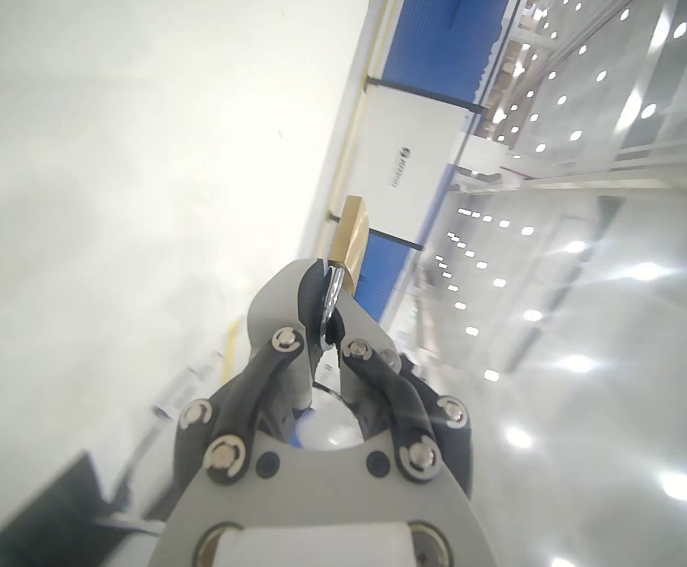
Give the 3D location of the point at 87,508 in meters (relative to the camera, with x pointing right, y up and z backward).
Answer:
(-0.693, -0.612, -0.599)

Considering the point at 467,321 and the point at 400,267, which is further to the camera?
the point at 467,321

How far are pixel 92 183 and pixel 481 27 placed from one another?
3385 mm

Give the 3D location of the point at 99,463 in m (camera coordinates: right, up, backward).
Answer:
(-0.647, -0.479, -0.612)

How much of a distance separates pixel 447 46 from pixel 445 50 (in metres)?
0.04

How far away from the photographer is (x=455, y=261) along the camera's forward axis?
300.29 inches

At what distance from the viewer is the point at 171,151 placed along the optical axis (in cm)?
20.9

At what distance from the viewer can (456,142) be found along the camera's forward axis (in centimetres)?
262.8

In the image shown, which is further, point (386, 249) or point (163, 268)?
point (386, 249)

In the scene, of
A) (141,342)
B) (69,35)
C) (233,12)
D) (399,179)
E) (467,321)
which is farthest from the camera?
(467,321)

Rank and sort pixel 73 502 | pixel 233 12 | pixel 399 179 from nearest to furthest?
pixel 233 12, pixel 73 502, pixel 399 179

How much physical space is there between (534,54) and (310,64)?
25.382 feet

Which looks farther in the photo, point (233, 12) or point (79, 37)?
point (233, 12)

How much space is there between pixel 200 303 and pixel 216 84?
256 millimetres

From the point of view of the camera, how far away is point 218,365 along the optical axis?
1849 mm

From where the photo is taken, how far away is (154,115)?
0.18 m

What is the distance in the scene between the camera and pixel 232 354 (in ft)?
6.53

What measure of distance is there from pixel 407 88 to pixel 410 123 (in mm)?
327

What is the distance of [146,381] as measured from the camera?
0.30 meters

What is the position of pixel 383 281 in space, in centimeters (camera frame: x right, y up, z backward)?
(49.5, 2.7, -328.5)

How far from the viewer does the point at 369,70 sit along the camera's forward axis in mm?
2583

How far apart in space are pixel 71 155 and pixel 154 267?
0.398ft

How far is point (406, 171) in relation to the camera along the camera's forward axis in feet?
9.25
